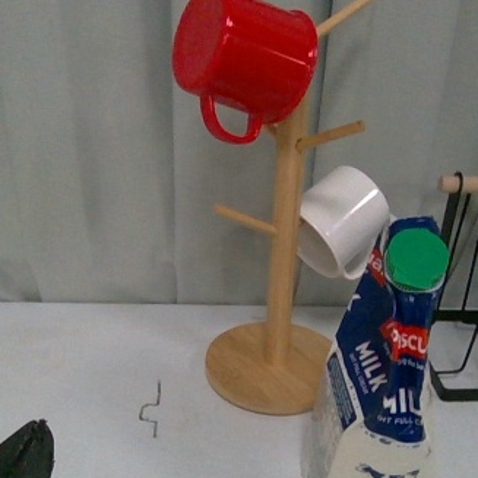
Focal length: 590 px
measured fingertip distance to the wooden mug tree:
42 cm
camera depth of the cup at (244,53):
34 cm
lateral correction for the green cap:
right: 9 cm
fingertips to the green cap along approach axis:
19 cm
